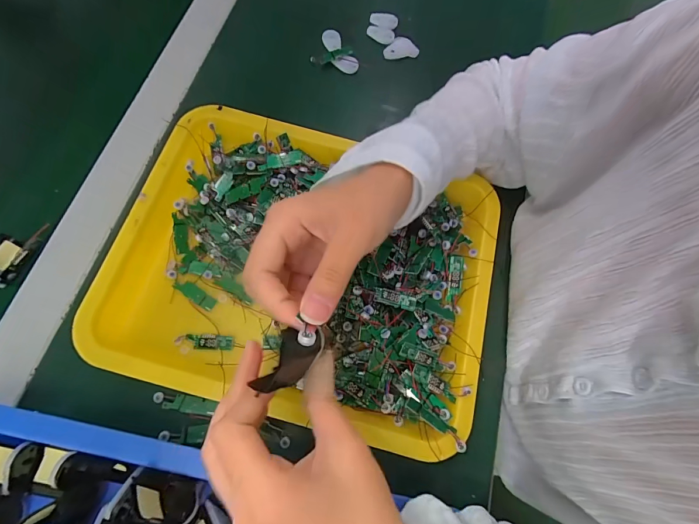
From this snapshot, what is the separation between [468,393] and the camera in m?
0.272

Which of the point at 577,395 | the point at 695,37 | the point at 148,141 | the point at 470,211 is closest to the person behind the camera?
the point at 695,37

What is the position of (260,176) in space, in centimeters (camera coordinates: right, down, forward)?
(-8.7, -8.4, 32.8)

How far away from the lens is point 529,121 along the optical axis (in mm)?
260

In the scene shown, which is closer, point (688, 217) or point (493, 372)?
point (688, 217)

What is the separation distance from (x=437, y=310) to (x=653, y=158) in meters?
0.174

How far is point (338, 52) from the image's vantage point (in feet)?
1.319

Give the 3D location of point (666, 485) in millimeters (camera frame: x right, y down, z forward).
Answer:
(170, 120, 185)

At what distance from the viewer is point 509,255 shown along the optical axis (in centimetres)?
32.3

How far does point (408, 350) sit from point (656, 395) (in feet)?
0.493

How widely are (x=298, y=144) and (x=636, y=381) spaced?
326 mm

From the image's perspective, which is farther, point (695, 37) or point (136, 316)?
point (136, 316)

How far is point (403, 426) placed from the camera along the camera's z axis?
0.916ft

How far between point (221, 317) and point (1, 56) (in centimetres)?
187.3

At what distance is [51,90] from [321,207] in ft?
6.673

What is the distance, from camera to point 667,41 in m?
0.185

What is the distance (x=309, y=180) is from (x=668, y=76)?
0.856 feet

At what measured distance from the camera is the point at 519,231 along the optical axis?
0.327m

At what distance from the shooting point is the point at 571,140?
243mm

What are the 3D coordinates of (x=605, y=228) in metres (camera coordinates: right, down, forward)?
(0.167, -0.022, 0.220)

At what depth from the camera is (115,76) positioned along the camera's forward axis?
5.021 ft

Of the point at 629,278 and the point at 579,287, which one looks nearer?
the point at 629,278

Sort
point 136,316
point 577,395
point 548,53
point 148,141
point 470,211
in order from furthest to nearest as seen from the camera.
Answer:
point 148,141 → point 470,211 → point 136,316 → point 548,53 → point 577,395
